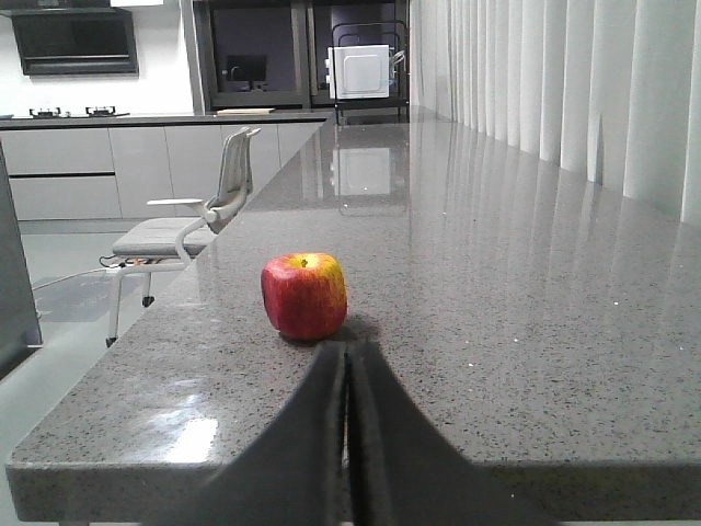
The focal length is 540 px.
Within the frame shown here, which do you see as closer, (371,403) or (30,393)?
(371,403)

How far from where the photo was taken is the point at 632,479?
0.985ft

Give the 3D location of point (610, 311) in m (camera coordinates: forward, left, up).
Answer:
(0.487, -0.234, -0.060)

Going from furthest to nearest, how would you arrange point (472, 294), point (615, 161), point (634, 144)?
point (615, 161), point (634, 144), point (472, 294)

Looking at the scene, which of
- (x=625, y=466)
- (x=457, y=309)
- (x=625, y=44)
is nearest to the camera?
(x=625, y=466)

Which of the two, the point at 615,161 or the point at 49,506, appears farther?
the point at 615,161

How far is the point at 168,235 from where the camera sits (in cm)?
238.9

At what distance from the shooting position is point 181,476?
0.31m

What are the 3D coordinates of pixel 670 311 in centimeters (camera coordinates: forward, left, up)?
(48.2, -28.5, -5.9)

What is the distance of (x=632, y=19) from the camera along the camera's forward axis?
0.94 meters

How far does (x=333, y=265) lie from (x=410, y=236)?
32.6cm

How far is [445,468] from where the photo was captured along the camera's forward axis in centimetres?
7.4

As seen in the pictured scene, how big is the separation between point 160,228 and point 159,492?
2316 millimetres

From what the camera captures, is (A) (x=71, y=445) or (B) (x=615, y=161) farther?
(B) (x=615, y=161)

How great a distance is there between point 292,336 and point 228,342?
0.05 metres

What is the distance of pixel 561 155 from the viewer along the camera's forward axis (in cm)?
128.3

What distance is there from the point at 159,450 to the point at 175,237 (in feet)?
6.96

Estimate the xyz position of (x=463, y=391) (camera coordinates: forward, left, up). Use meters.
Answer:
(0.368, -0.078, -0.100)

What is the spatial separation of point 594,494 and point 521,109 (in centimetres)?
137.0

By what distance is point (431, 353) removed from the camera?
42.2 centimetres

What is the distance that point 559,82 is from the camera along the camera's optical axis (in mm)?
1282

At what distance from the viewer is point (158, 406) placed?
367mm

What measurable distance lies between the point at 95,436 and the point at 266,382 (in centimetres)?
11.2
